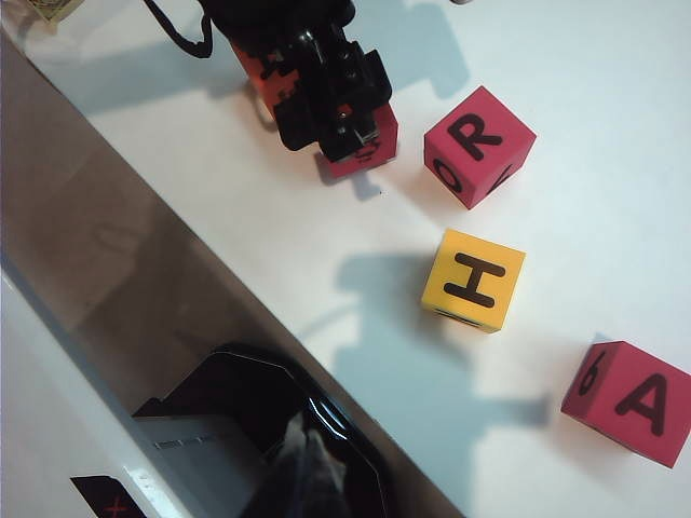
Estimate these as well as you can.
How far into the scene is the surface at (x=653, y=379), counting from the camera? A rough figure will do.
0.27 meters

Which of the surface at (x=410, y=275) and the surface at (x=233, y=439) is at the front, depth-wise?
the surface at (x=410, y=275)

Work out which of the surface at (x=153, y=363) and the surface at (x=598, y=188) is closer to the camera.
the surface at (x=598, y=188)

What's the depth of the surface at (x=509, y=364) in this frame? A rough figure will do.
0.34 meters

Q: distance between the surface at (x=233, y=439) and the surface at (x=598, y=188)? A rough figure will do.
0.81 meters

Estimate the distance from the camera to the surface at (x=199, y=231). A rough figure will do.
0.39 meters

